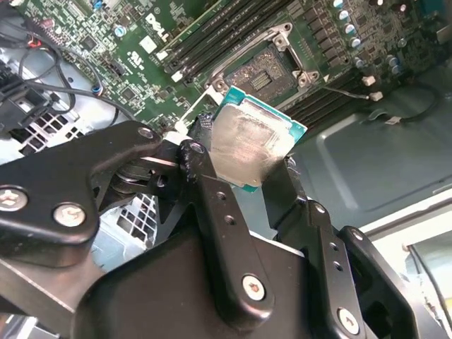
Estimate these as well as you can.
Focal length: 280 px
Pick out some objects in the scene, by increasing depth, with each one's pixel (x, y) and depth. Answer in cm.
- black cable: [437, 94], 24.8 cm
- black cable: [57, 49], 26.4 cm
- black cable: [35, 85], 26.8 cm
- green motherboard: [156, 58], 27.7 cm
- black cable: [66, 84], 28.4 cm

